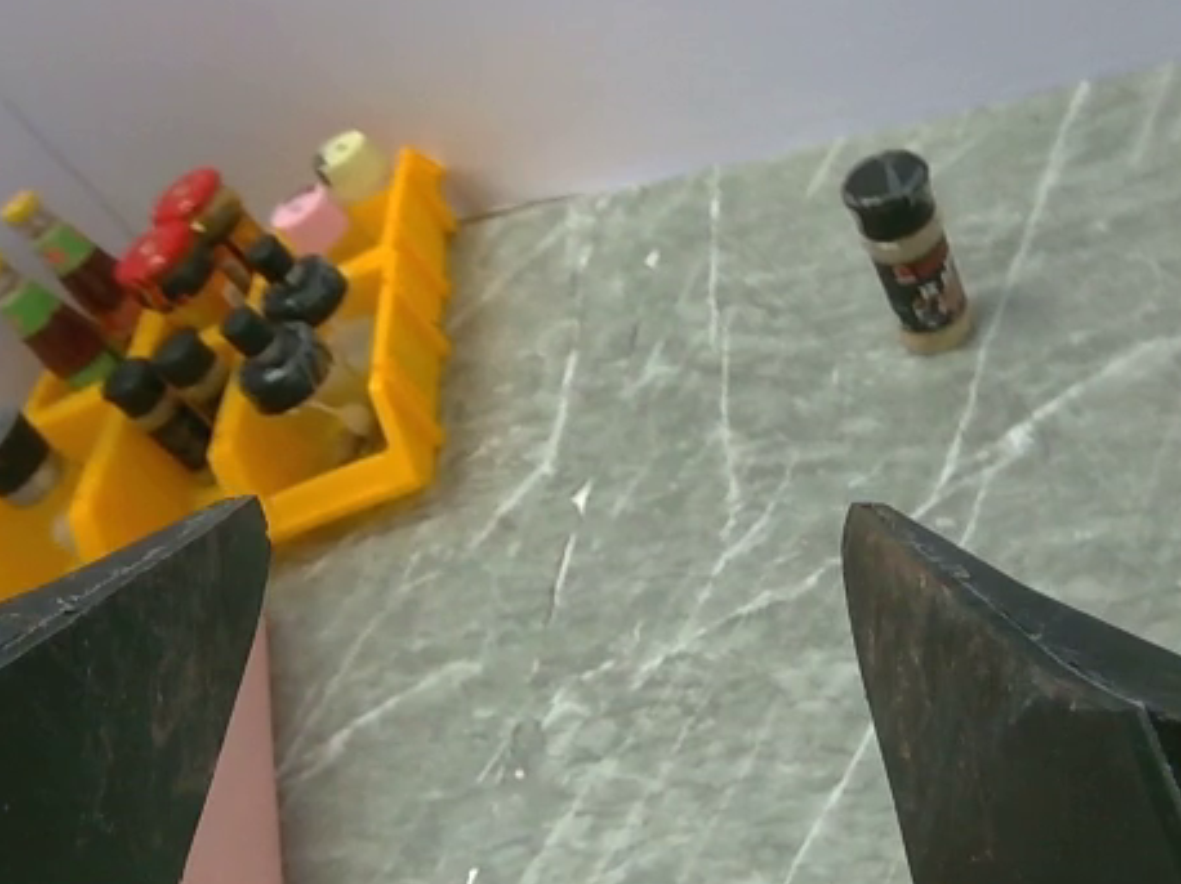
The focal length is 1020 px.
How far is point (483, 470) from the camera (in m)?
0.633
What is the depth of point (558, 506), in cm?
58.4
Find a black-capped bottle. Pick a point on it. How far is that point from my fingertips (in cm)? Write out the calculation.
Where the fingertips would meet: at (548, 528), depth ~ 14.9 cm
Black-capped bottle: at (888, 186), depth ~ 46.8 cm
Forward = object depth - fingertip depth = 46.8 - 14.9 = 31.9 cm
Right of the fingertips ~ 14.6 cm
Down from the fingertips ~ -11.8 cm
Distance = sqrt(forward**2 + right**2 + down**2) = sqrt(31.9**2 + 14.6**2 + (-11.8)**2) = 37.0 cm
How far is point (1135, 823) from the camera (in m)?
0.069
